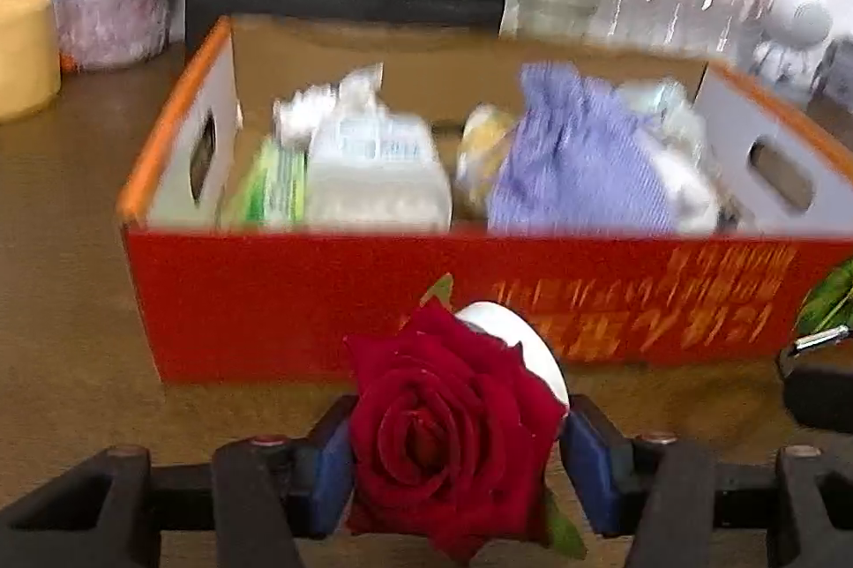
1. Would a robot that believes the glossy yellow mug is further left than the red rose @ (452, 420) in this view be mistaken?
no
2. A curtain drawn across the picture starting from the left side would cover which first, the white plastic bottle @ (628, 18) or the red rose @ (452, 420)?
the red rose
3. Which half of the picture (left or right) would you mask so that the glossy yellow mug stays visible?
right
4. Ranked by vertical place in the image, with rank 1 nearest the top edge, which of the glossy yellow mug or the red rose @ (452, 420) has the lower-numbered rank?
the glossy yellow mug
